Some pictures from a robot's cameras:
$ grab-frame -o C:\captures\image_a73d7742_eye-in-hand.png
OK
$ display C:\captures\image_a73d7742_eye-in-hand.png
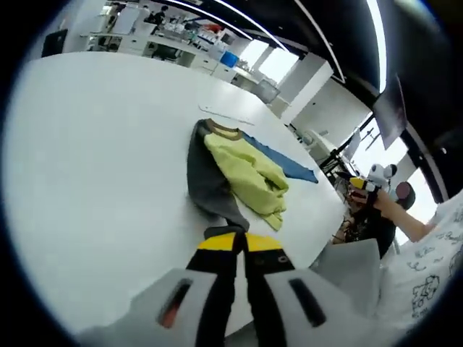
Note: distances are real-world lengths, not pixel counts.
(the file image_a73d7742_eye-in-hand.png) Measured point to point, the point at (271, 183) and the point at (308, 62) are 489.3 cm apart.
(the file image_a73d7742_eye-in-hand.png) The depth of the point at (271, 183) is 39.0 cm.
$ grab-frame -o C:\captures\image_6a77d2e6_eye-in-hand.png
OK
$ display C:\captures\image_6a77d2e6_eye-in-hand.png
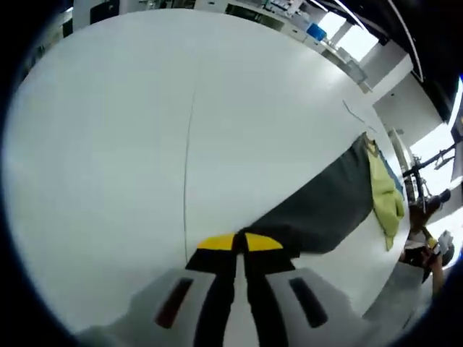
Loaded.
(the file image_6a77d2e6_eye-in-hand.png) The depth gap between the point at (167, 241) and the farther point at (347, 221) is 7.8 cm.
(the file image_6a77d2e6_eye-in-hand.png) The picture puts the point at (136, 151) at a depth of 12.3 cm.
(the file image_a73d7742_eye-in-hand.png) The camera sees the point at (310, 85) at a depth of 362.7 cm.
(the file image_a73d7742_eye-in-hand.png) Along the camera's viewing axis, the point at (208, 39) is 419.2 cm out.
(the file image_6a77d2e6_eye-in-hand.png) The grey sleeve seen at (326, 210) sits 17.4 cm from the camera.
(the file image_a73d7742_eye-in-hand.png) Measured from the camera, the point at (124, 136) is 24.5 cm away.
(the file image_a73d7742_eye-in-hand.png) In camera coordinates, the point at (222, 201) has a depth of 27.9 cm.
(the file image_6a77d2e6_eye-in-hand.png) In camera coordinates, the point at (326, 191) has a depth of 18.6 cm.
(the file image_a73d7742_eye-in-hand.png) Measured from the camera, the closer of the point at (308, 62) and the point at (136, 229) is the point at (136, 229).
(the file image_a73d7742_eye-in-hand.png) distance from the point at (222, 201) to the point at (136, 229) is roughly 16.1 cm
